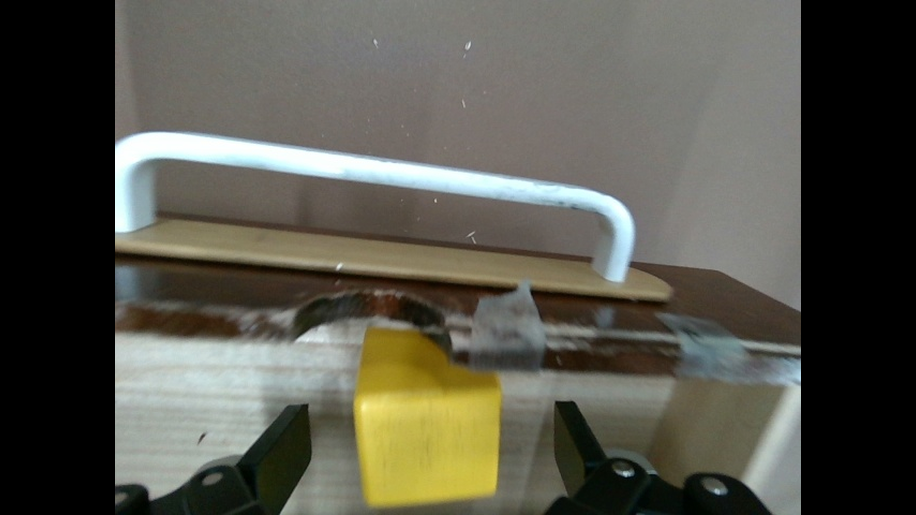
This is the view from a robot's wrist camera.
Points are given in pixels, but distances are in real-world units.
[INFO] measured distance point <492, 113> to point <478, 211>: 6.5 centimetres
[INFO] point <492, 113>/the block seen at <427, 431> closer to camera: The block seen at <427, 431>
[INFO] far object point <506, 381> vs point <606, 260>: Point <506, 381>
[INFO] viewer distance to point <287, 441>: 12.9 centimetres
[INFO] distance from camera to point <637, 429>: 20.4 centimetres
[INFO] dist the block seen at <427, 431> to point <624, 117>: 23.8 centimetres
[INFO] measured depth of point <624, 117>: 27.4 centimetres
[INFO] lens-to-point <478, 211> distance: 28.5 centimetres
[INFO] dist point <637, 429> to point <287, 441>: 16.3 centimetres
